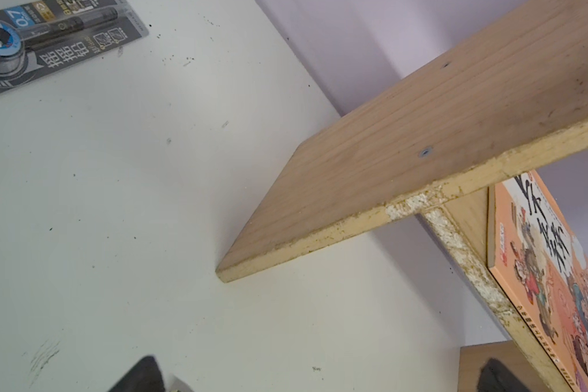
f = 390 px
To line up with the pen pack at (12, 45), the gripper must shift left.
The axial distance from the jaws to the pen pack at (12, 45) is 22.1 cm.
